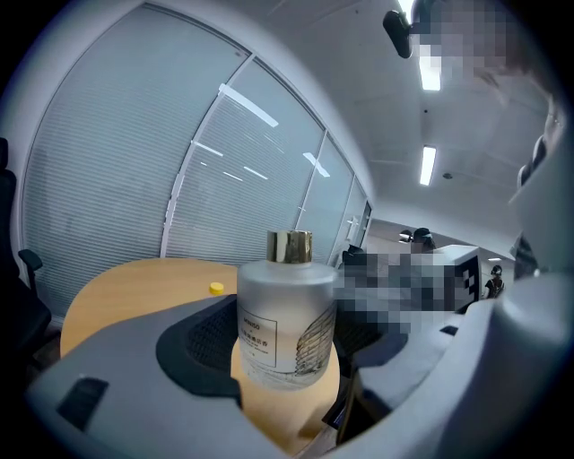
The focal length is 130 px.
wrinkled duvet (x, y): Not in frame
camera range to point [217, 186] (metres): 0.82
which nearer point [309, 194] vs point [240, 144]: point [240, 144]
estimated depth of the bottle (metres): 0.06
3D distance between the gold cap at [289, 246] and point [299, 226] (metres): 1.40
